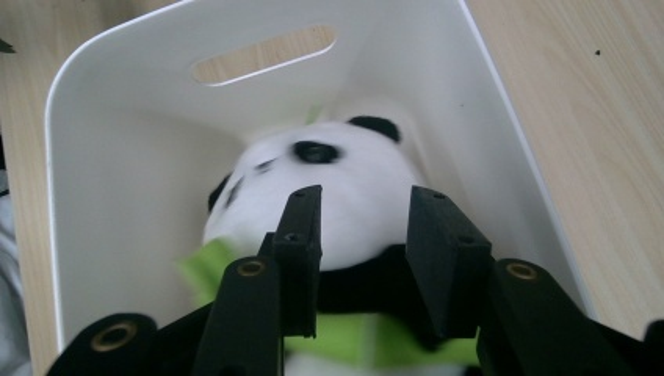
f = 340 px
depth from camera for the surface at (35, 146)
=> ~320mm
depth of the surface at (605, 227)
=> ~243mm
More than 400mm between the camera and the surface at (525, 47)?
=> no
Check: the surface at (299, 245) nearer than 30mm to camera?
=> no
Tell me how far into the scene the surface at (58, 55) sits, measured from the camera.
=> ~335mm
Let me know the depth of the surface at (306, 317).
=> ~76mm
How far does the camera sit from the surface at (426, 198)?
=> ~95mm
